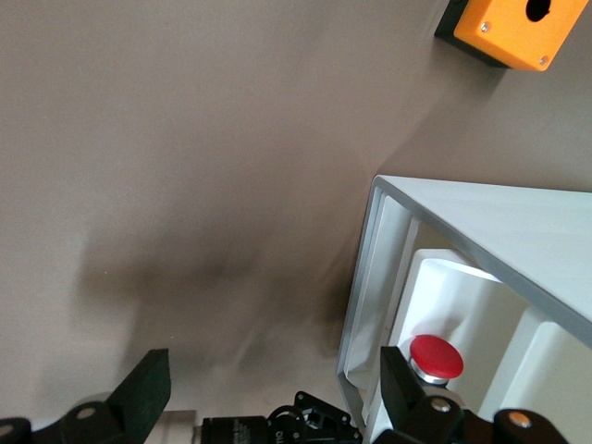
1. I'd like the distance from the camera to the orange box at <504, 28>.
10.7 in
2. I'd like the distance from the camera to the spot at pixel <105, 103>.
11.8 in
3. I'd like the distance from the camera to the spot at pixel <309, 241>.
15.5 in
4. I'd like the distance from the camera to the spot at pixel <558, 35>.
11.1 in
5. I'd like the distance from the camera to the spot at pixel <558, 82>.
14.5 in
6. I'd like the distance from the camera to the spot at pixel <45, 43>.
10.8 in
